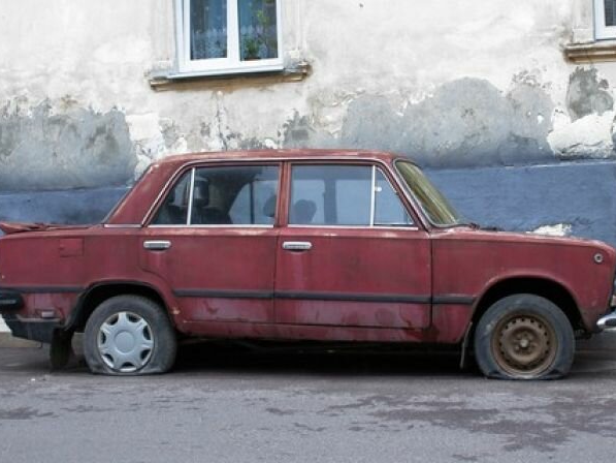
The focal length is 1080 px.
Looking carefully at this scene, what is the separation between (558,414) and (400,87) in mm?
5649

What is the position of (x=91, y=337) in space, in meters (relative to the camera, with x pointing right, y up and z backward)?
(-1.56, -0.76, -7.84)

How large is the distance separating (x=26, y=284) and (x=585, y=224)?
5.73 meters

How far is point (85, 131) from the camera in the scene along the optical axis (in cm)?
1210

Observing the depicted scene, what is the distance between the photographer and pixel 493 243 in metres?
7.29

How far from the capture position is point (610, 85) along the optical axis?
10861 millimetres

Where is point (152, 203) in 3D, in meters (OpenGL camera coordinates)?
(-1.12, 0.20, -7.81)

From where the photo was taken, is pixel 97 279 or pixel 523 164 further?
pixel 523 164

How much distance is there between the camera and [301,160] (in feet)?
25.3

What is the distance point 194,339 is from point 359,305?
5.37ft

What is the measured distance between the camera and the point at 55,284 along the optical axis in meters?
7.86

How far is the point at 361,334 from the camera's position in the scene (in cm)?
744

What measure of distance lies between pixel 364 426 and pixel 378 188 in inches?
78.8

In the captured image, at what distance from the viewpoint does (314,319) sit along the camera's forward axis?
746cm

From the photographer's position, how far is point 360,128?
37.6 ft

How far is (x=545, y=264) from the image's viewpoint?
7246mm

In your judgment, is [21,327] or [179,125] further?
[179,125]

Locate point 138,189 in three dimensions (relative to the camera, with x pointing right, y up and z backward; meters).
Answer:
(-1.23, 0.30, -7.88)

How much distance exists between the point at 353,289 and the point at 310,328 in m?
0.41

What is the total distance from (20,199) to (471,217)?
5018 millimetres
